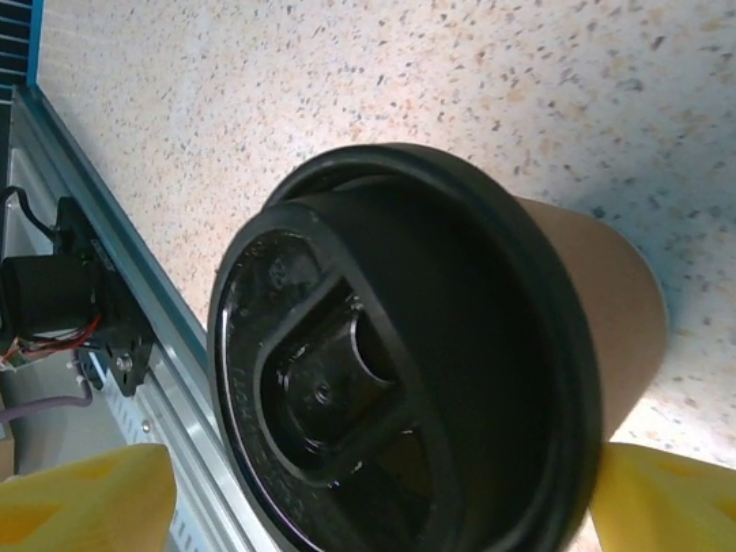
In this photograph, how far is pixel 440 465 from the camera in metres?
0.075

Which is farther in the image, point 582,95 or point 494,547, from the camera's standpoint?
point 582,95

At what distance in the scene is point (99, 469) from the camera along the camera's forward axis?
0.080m

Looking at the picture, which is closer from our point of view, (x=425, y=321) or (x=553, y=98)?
(x=425, y=321)

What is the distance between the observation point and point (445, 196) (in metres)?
0.087

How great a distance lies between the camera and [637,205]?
150 millimetres

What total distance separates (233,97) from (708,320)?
248 mm

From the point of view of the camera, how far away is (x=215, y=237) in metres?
0.315

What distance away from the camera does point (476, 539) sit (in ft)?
0.258

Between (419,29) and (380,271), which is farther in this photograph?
(419,29)

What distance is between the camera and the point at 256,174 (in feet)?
0.920

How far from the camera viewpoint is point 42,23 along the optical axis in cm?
51.5

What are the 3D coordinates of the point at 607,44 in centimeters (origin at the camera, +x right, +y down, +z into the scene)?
(6.9, -6.7, 15.2)

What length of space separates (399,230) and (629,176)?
0.099 metres

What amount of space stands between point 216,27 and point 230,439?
25.2cm

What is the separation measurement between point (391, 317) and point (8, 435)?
2.651 feet

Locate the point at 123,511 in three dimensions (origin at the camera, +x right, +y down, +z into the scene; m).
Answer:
(-0.036, 0.034, 0.077)
